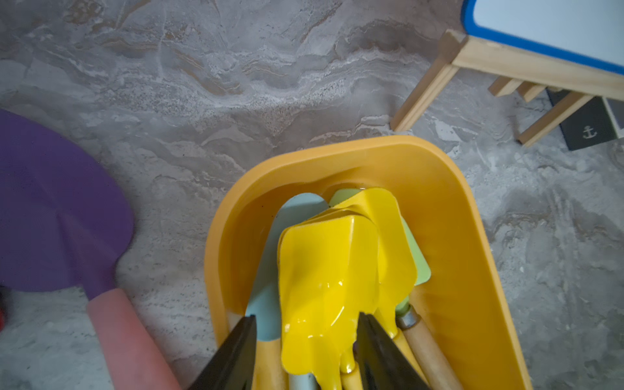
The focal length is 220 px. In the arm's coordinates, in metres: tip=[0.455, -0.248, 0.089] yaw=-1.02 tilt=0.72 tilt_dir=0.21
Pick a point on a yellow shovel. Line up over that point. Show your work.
Yellow shovel: pixel (324, 270)
Where the gripper would land: (301, 317)
Offset right in the image ≈ 0.009 m
Offset up in the image ≈ 0.020 m
Image right, in the arm's axes = (cos(yaw), sin(yaw)) = (cos(-1.02), sin(-1.02)) = (0.523, -0.852)
Image up, in the arm's axes = (-sin(yaw), cos(yaw)) = (0.852, 0.523)
Move = offset right * image right + offset up * image up = 0.009 * (0.523, -0.852) + 0.020 * (0.852, 0.523) = (0.022, 0.003) m
Target = tip + move = (0.455, -0.248) + (0.022, 0.003) = (0.477, -0.245) m
Length of the move = sqrt(0.022^2 + 0.003^2) = 0.022 m
Lined up to begin with (within 0.02 m)? 0.022 >= 0.02, so no
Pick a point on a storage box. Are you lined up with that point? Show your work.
Storage box: pixel (455, 208)
Where the gripper would land: (301, 317)
Offset right in the image ≈ 0.111 m
Offset up in the image ≈ 0.054 m
Image right, in the arm's axes = (cos(yaw), sin(yaw)) = (cos(-1.02), sin(-1.02)) = (0.523, -0.852)
Image up, in the arm's axes = (-sin(yaw), cos(yaw)) = (0.852, 0.523)
Move = offset right * image right + offset up * image up = 0.111 * (0.523, -0.852) + 0.054 * (0.852, 0.523) = (0.104, -0.066) m
Target = tip + move = (0.455, -0.248) + (0.104, -0.066) = (0.559, -0.314) m
Length of the move = sqrt(0.104^2 + (-0.066)^2) = 0.123 m
Lined up (within 0.02 m)? 0.123 >= 0.02, so no
